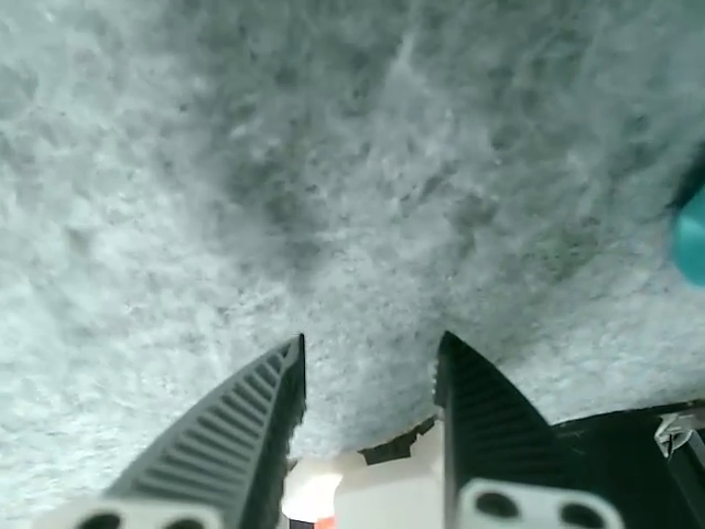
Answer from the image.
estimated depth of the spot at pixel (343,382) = 0.179 metres
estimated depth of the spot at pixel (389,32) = 0.088 metres
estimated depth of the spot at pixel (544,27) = 0.091 metres
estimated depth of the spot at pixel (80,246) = 0.114 metres
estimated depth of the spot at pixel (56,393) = 0.158 metres
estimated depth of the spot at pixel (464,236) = 0.130 metres
